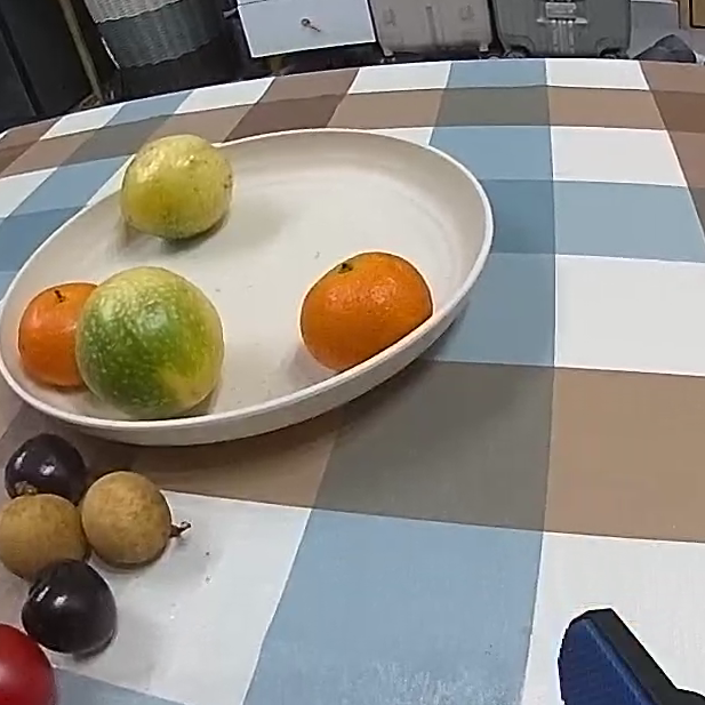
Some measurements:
Point to any yellow citrus, then give the depth in cm. If something is missing from the image, reply 'null'. -> (177,185), 31.0 cm
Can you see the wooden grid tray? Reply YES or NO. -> NO
Locate the cream plate with one point. If something is missing from the image, reply 'null'. -> (354,183)
green-yellow citrus visible? Reply YES or NO. -> YES
